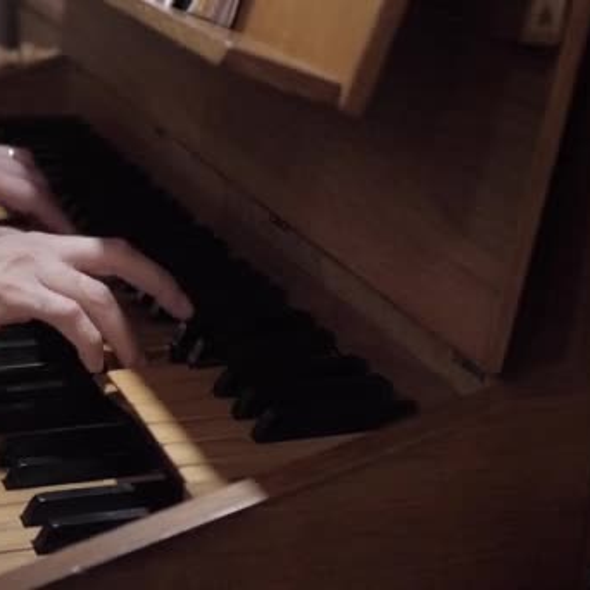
The picture puts the black key at pixel (328,418) at a depth of 37.8 inches.
The z-distance from the camera to point (114,470) is 39.1 inches.
The distance between the lens and point (152,483) is 38.2 inches.
The segment joining the black key at pixel (328,418) and point (73,426) has a length of 5.9 inches.
The camera sees point (100,256) at a depth of 42.0 inches.
The distance separating point (100,256) and point (114,470) is roughly 5.3 inches.
